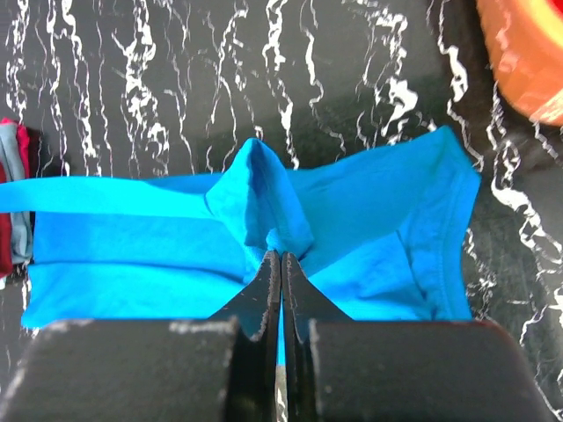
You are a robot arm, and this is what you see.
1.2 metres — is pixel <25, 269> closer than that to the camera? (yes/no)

Yes.

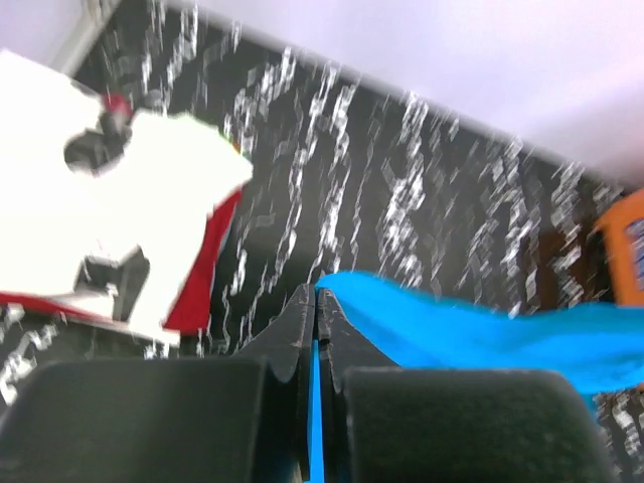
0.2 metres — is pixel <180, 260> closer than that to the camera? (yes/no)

No.

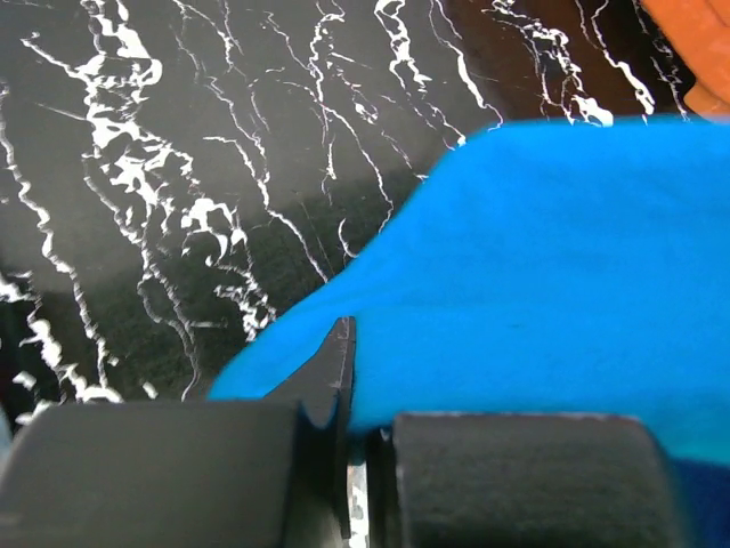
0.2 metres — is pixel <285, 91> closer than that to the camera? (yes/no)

No.

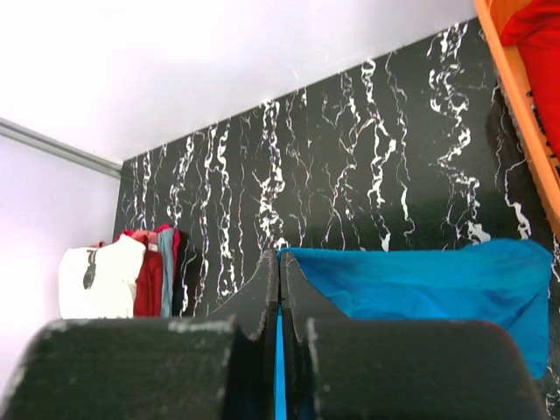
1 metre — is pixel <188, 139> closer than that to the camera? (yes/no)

Yes.

